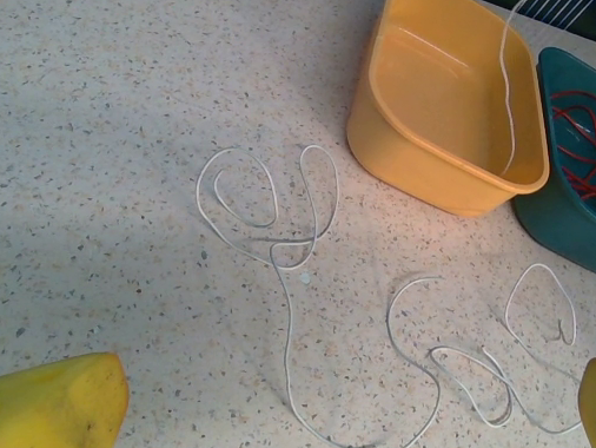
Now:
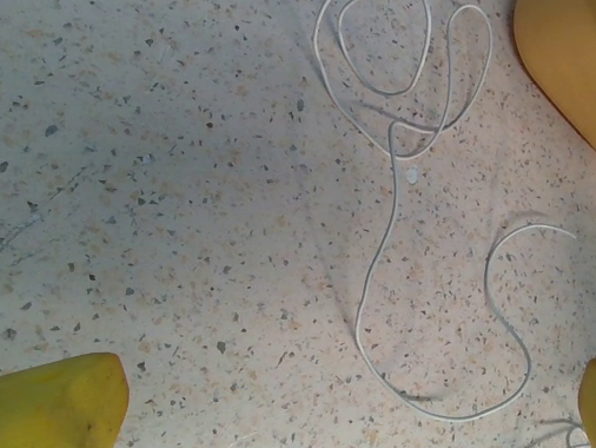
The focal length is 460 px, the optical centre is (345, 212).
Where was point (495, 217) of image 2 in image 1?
[382, 287]
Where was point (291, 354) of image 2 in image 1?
[247, 443]
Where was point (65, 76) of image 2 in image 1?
[23, 290]
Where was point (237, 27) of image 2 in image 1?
[143, 217]
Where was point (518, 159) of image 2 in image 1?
[387, 238]
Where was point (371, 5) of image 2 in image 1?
[238, 169]
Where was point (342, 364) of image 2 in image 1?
[291, 439]
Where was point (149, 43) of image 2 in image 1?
[80, 248]
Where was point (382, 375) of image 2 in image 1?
[327, 438]
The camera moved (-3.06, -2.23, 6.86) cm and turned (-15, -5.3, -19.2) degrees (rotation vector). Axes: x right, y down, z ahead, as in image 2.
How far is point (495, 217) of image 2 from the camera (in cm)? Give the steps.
In image 1: (382, 287)
Lens distortion: small
With the camera's turn undone = (382, 287) rotated by (15, 5.3, 19.2) degrees = (417, 183)
Shift in x = 417 - 495 = -78 px
Pixels from centre = 417 - 345 = 72 px
Depth = (focal length * move right - pixels from centre * move ahead) / shift = (460 * (-3.06) - 72 * 6.86) / (-78) = (-1407.6 - 493.92) / (-78) = -1901.52 / (-78) = 24.4 cm
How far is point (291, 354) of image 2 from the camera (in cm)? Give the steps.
In image 1: (247, 443)
Lens distortion: small
With the camera's turn undone = (247, 443) rotated by (15, 5.3, 19.2) degrees = (252, 273)
Shift in y = 273 - 354 = -81 px
Pixels from centre = 273 - 212 = 61 px
Depth = (focal length * move down - pixels from centre * move ahead) / shift = (460 * (-2.23) - 61 * 6.86) / (-81) = (-1025.8 - 418.46) / (-81) = -1444.26 / (-81) = 17.8 cm
